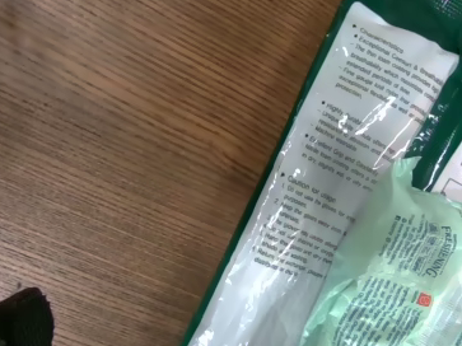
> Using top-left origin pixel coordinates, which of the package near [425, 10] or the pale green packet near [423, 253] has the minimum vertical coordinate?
the package
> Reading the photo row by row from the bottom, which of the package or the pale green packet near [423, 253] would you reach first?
the pale green packet
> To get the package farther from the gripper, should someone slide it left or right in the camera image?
right
